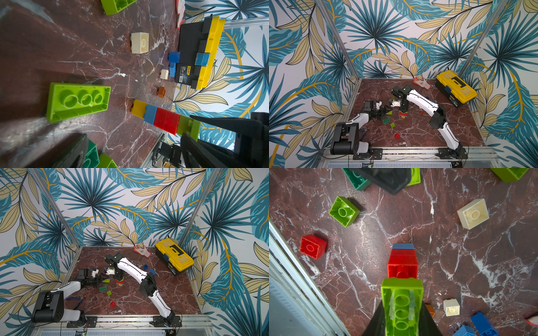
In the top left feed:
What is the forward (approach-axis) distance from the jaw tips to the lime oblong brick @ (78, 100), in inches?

0.8 in or so.

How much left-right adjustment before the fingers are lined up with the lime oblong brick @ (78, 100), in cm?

It comes to 6.0 cm to the left.

